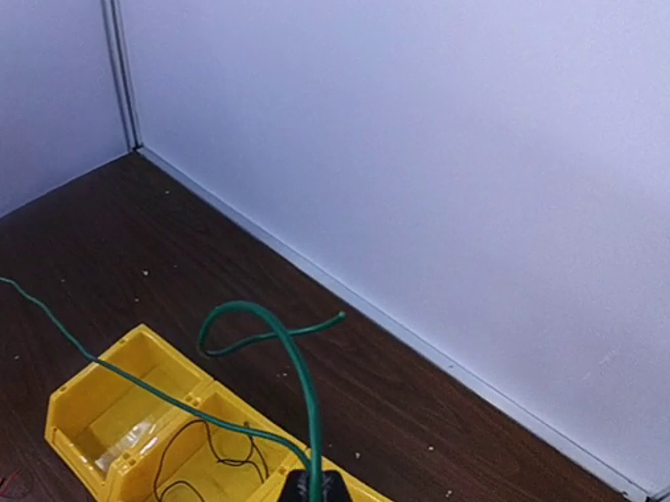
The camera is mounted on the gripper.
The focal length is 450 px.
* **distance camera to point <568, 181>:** 36.8 cm
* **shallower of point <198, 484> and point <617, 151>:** Point <617, 151>
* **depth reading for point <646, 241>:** 33.5 cm
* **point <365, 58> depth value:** 45.3 cm
